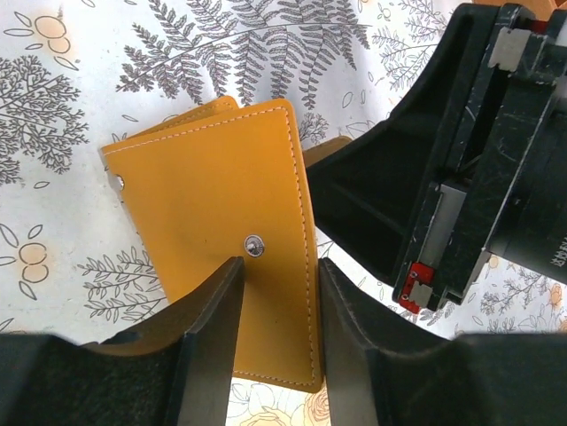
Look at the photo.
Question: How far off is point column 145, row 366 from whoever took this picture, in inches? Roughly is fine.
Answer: 2 in

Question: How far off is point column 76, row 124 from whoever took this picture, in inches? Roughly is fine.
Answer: 6 in

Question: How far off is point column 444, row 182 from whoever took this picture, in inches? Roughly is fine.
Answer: 5 in

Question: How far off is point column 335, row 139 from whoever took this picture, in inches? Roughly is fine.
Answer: 8 in

